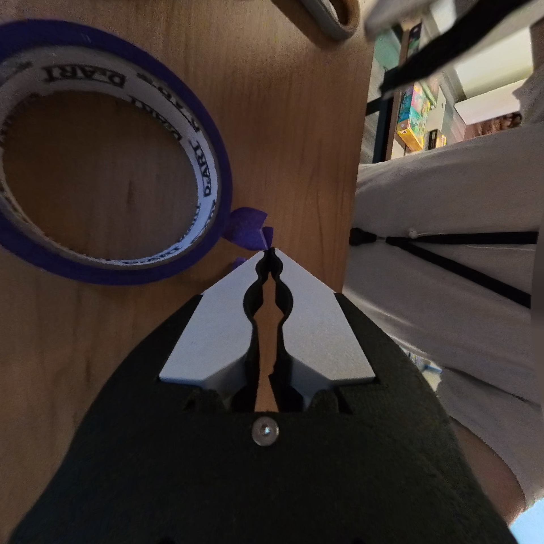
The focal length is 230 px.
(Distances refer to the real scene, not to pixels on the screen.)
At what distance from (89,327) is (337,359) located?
11.4 cm

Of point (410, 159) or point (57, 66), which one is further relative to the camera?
point (410, 159)

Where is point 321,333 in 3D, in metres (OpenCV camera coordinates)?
(0.017, 0.021, 0.078)

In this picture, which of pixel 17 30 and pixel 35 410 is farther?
pixel 35 410

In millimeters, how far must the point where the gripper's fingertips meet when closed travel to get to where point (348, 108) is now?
168

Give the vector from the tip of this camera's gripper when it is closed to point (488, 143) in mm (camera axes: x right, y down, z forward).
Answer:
(282, -153, 144)

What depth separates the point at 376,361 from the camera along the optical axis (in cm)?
6.9

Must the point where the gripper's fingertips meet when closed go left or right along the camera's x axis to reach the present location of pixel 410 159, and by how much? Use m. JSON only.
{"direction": "right", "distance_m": 0.224}

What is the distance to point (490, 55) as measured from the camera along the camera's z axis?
2.838m

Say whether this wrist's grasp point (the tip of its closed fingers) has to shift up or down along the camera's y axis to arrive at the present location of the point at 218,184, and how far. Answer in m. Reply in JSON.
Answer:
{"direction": "up", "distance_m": 0.032}

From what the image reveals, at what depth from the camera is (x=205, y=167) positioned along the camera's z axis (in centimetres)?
12.4

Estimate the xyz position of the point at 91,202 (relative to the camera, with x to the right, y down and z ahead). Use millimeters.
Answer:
(-83, -32, 105)

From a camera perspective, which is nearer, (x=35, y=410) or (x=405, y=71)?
(x=35, y=410)

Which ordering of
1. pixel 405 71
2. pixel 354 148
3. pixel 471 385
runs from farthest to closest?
pixel 471 385, pixel 354 148, pixel 405 71

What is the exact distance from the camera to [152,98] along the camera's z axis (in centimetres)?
10.6

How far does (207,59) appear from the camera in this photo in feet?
0.426

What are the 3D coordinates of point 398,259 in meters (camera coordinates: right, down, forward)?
(0.198, -0.020, 0.356)

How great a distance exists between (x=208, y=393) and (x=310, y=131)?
200 mm

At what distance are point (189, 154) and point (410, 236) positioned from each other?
33.6 centimetres

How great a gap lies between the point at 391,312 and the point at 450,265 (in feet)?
0.338

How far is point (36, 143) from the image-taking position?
3.62 inches

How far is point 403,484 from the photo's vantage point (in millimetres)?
43

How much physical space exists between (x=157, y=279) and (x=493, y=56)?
505.7 cm

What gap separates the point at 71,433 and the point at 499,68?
208.21 inches

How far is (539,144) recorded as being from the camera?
265 mm

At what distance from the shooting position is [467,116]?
3.741 meters

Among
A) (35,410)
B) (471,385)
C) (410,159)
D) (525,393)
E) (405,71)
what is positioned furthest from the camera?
(410,159)
